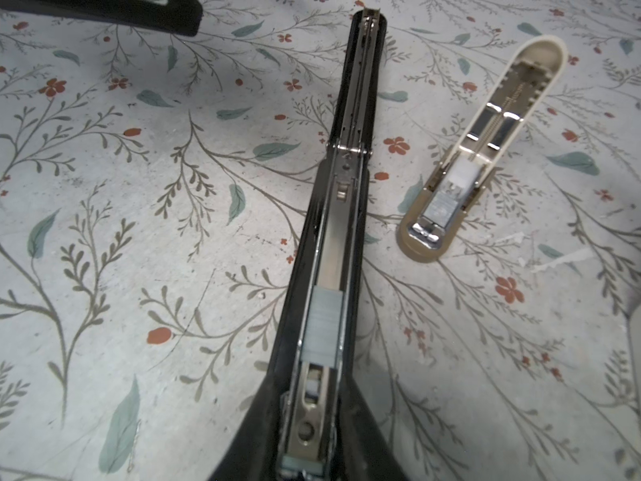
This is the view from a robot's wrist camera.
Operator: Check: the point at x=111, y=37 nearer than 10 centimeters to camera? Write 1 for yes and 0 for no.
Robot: 0
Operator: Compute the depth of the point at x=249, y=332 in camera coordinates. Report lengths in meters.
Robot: about 0.127 meters
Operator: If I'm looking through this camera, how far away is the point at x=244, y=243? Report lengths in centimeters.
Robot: about 14.7 centimeters
